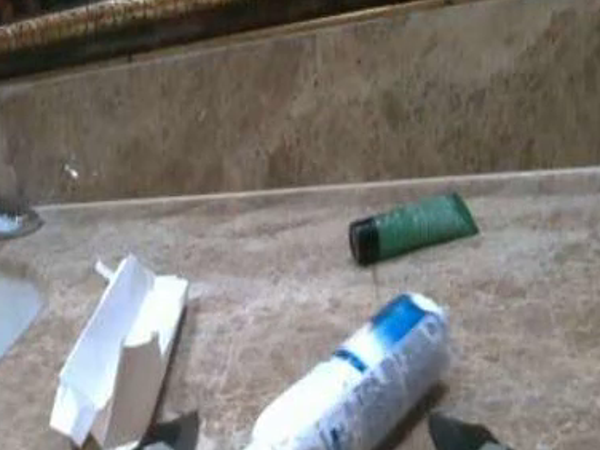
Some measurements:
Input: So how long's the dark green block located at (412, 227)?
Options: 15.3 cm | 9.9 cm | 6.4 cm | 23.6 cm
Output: 9.9 cm
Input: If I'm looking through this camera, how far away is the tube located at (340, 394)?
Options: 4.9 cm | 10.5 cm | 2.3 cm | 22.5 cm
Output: 22.5 cm
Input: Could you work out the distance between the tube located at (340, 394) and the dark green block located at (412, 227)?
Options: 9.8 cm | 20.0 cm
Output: 20.0 cm
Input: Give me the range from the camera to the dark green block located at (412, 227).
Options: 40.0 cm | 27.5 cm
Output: 40.0 cm
